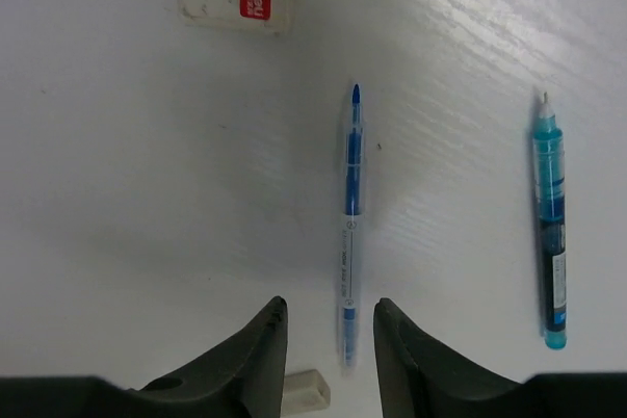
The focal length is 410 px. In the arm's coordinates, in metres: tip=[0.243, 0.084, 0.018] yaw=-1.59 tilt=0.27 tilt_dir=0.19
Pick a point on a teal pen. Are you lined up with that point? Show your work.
Teal pen: pixel (550, 240)
Spot straight below the gripper: (334, 257)
Error right in the image ≈ 0.084 m
Error up in the image ≈ 0.015 m
Image right, in the arm's axes = (cos(yaw), sin(yaw)) = (cos(-1.59), sin(-1.59)) = (-0.019, -1.000)
Image up, in the arm's axes = (-sin(yaw), cos(yaw)) = (1.000, -0.019)
Move = error right · image right + error up · image up = 0.084 · (-0.019, -1.000) + 0.015 · (1.000, -0.019) = (0.013, -0.084) m
Goal = tip + move = (0.243, 0.084) + (0.013, -0.084) = (0.256, 0.000) m
Distance to move = √(0.013² + (-0.084)²) = 0.085 m
Lined up (within 0.02 m)? 0.085 ≥ 0.02, so no
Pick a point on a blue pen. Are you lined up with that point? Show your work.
Blue pen: pixel (350, 219)
Spot straight below the gripper: (334, 257)
Error right in the image ≈ 0.007 m
Error up in the image ≈ 0.022 m
Image right, in the arm's axes = (cos(yaw), sin(yaw)) = (cos(-1.59), sin(-1.59)) = (-0.019, -1.000)
Image up, in the arm's axes = (-sin(yaw), cos(yaw)) = (1.000, -0.019)
Move = error right · image right + error up · image up = 0.007 · (-0.019, -1.000) + 0.022 · (1.000, -0.019) = (0.022, -0.007) m
Goal = tip + move = (0.243, 0.084) + (0.022, -0.007) = (0.265, 0.077) m
Distance to move = √(0.022² + (-0.007)²) = 0.023 m
Lined up (within 0.02 m)? 0.023 ≥ 0.02, so no
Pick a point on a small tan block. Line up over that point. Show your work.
Small tan block: pixel (305, 392)
Spot straight below the gripper: (334, 257)
Error right in the image ≈ -0.016 m
Error up in the image ≈ -0.086 m
Image right, in the arm's axes = (cos(yaw), sin(yaw)) = (cos(-1.59), sin(-1.59)) = (-0.019, -1.000)
Image up, in the arm's axes = (-sin(yaw), cos(yaw)) = (1.000, -0.019)
Move = error right · image right + error up · image up = -0.016 · (-0.019, -1.000) + (-0.086) · (1.000, -0.019) = (-0.086, 0.018) m
Goal = tip + move = (0.243, 0.084) + (-0.086, 0.018) = (0.157, 0.102) m
Distance to move = √((-0.086)² + 0.018²) = 0.088 m
Lined up already (within 0.02 m)? 0.088 ≥ 0.02, so no
